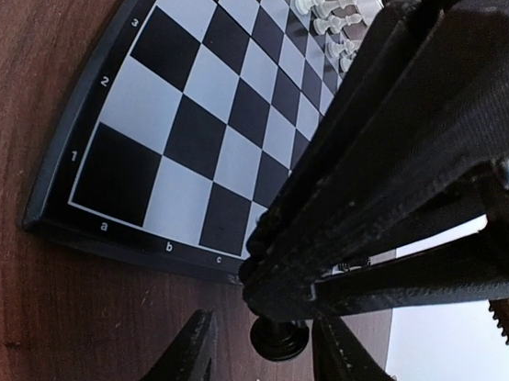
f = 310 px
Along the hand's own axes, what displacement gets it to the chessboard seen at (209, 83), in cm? 2.7 cm to the left, 6.0 cm up and 9.4 cm forward
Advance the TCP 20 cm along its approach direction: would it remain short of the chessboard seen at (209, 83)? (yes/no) no
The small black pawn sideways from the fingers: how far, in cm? 0.4 cm to the right
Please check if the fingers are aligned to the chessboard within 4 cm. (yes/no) no
